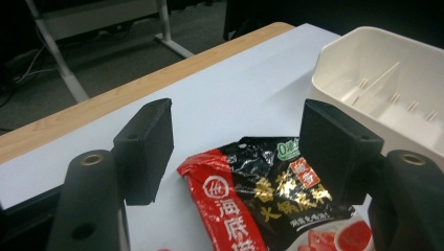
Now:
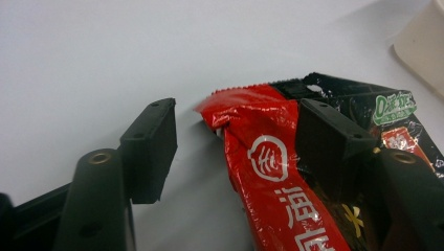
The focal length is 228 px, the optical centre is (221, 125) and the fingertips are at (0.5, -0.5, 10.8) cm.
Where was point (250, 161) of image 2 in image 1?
[203, 190]
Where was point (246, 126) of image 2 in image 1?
[198, 173]
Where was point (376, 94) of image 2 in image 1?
[277, 142]
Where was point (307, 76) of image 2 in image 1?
[240, 139]
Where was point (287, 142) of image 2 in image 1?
[224, 178]
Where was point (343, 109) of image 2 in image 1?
[258, 155]
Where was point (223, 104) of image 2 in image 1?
[188, 163]
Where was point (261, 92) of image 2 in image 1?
[211, 153]
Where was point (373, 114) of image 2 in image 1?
[277, 154]
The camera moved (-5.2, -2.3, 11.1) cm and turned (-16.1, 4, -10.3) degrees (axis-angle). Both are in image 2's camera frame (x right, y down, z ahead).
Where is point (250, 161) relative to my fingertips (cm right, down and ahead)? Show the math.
Same point in image 1: (203, 190)
Lens distortion: small
Without the rotation = (203, 190) rotated by (16.1, -4, 10.3) degrees = (182, 119)
Shift in x = 182 - 250 = -68 px
Pixels from centre = 182 - 221 = -39 px
Depth = (focal length * move right - pixels from centre * move ahead) / shift = (228 * (-5.2) - (-39) * 11.1) / (-68) = (-1185.6 - (-432.9)) / (-68) = -752.7 / (-68) = 11.1 cm
Right of the camera = (x - centre x) * depth / focal length = (250 - 221) * 11.1 / 228 = 1.4 cm
Down from the camera = (y - centre y) * depth / focal length = (161 - 125) * 11.1 / 228 = 1.8 cm
From the fingertips = (right, down, depth) - fingertips = (1.4, 1.8, 11.1) - (0.5, -0.5, 10.8) = (0.9, 2.3, 0.3) cm
Between the fingers? no
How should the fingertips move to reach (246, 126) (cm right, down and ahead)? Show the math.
Same point in image 1: (198, 173)
Lens distortion: small
Without the rotation = (198, 173) rotated by (16.1, -4, 10.3) degrees = (180, 102)
Shift in x = 180 - 246 = -66 px
Pixels from centre = 180 - 221 = -41 px
Depth = (focal length * move right - pixels from centre * move ahead) / shift = (228 * (-5.2) - (-41) * 11.1) / (-66) = (-1185.6 - (-455.1)) / (-66) = -730.5 / (-66) = 11.1 cm
Right of the camera = (x - centre x) * depth / focal length = (246 - 221) * 11.1 / 228 = 1.2 cm
Down from the camera = (y - centre y) * depth / focal length = (126 - 125) * 11.1 / 228 = 0.0 cm
From the fingertips = (right, down, depth) - fingertips = (1.2, 0.0, 11.1) - (0.5, -0.5, 10.8) = (0.7, 0.5, 0.3) cm
Between the fingers? yes
